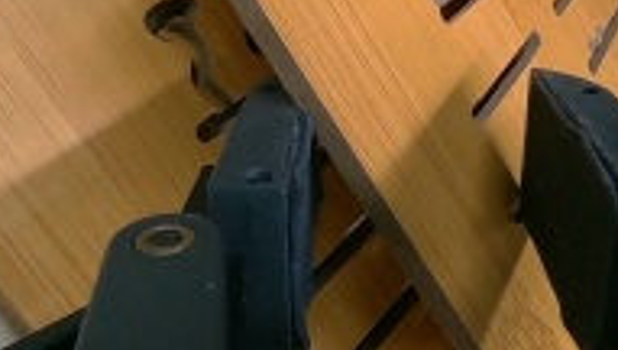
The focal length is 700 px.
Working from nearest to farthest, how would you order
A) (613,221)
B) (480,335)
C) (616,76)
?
(613,221) → (480,335) → (616,76)

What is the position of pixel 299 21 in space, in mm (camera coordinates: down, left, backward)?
(-22, 1, -99)

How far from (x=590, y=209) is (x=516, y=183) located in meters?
0.032

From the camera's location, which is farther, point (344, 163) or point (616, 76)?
point (616, 76)

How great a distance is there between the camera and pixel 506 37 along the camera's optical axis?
13.4cm

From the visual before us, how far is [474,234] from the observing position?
0.098 meters

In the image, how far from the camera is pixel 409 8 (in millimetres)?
117

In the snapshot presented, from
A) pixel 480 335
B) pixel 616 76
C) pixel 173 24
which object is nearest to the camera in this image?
pixel 480 335

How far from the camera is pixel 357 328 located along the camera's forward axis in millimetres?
127

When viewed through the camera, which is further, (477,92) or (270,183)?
(477,92)

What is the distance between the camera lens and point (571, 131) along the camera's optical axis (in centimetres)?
8.4

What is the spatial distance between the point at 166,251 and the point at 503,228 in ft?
0.171

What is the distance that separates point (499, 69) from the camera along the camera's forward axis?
0.428 feet

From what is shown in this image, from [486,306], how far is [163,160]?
53 mm

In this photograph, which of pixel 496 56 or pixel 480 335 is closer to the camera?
pixel 480 335

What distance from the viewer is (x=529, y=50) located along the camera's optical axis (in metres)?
0.138

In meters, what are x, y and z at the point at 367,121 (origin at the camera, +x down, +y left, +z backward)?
(-0.008, -0.009, -0.102)

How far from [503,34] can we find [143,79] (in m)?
0.068

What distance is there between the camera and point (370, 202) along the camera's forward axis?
0.101 meters

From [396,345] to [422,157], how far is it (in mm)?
41

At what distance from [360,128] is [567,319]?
0.118ft

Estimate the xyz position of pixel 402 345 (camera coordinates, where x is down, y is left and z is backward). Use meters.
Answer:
(0.031, -0.017, -0.131)

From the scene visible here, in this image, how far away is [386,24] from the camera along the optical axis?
0.371 feet
